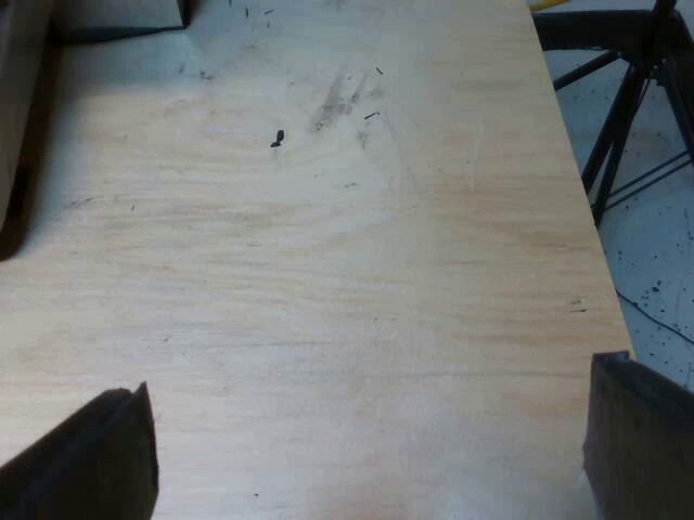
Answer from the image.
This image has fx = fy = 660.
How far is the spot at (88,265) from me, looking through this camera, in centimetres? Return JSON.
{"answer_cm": 32.9}
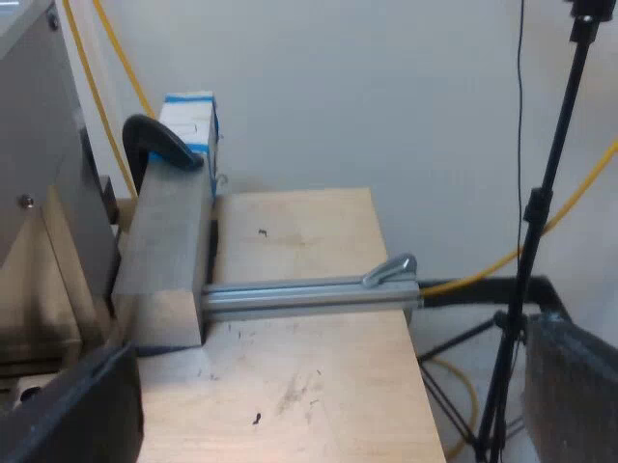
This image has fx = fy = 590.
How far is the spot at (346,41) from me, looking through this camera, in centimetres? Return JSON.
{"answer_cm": 122.6}
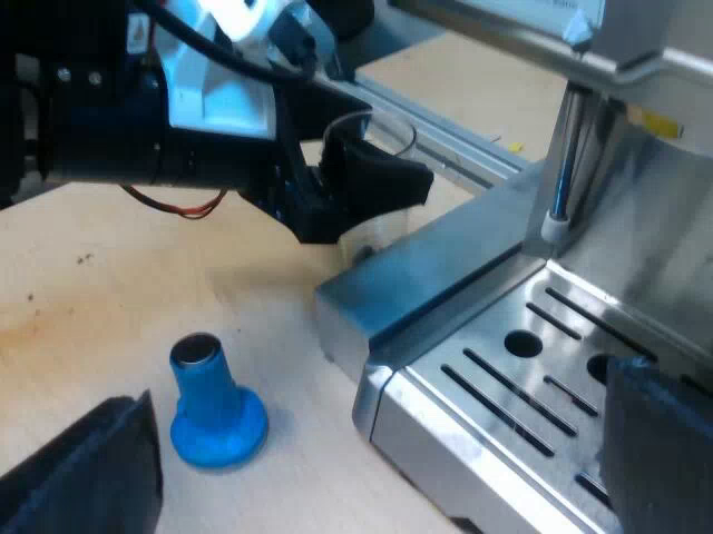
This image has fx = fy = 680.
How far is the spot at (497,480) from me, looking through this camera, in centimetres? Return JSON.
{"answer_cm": 28.9}
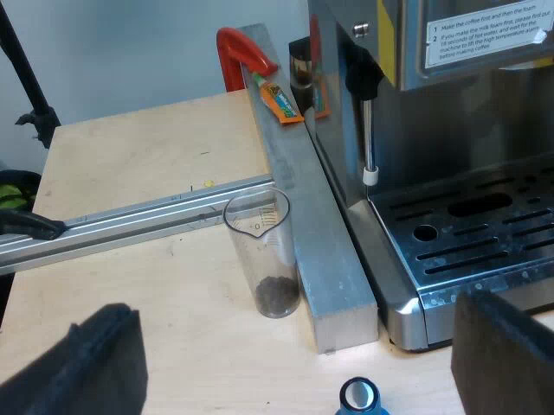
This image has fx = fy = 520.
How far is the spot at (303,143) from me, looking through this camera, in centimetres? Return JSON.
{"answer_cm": 55.4}
